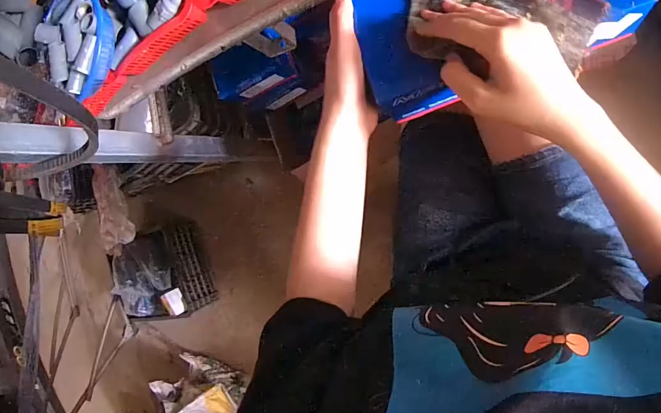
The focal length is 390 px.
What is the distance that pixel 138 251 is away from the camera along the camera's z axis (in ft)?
4.092

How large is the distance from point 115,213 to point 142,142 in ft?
2.487

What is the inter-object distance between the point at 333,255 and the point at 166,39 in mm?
389

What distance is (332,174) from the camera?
36.0 centimetres

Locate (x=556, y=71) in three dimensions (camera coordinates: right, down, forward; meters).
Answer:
(0.163, -0.096, 0.239)

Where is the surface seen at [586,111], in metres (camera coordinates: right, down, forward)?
(0.193, -0.068, 0.245)

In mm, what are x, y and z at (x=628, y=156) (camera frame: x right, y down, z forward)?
(228, -31, 238)

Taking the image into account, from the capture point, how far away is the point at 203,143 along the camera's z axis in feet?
2.331

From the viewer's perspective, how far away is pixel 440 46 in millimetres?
288

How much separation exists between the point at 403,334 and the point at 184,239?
1152mm

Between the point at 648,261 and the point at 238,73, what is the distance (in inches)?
28.02

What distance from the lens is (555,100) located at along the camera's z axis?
0.234 meters

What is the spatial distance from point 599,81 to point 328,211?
93.4cm

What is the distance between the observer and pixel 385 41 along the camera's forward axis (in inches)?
12.83

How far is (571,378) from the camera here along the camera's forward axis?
0.180m

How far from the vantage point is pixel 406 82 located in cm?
32.8

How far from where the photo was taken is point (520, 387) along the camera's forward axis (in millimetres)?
192
